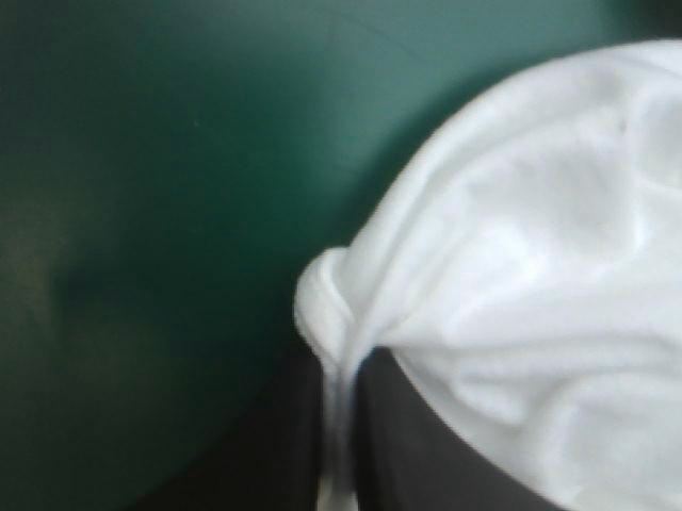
Question: Work out how far pixel (431, 458) is from the camera's viewpoint. (Unit: cm) Answer in a sentence.
Answer: The camera is 7 centimeters from pixel (431, 458).

Question: please estimate depth for the T-shirt located at (533, 267)
(Unit: cm) Answer in a sentence.
Answer: I'd estimate 11 centimeters.

Question: Which is closest to the camera between pixel (661, 446) and pixel (324, 95)? Answer in a sentence.
Answer: That's pixel (324, 95).

Question: How far is pixel (546, 40) from where the picture was taken? (Unit: cm) Tell me briefly.
Answer: 10 centimeters or so.

Question: Need depth of pixel (176, 244) from the camera. (Unit: cm) Tell me briefly.
Answer: Roughly 10 centimeters.

Question: Give me the depth of pixel (248, 235). (Unit: cm) Answer in a sentence.
Answer: It's 10 centimeters away.

Question: How far do you reckon the T-shirt located at (533, 267) is from pixel (471, 81)? (Unit: cm) Tell me briefly.
Answer: approx 4 centimeters

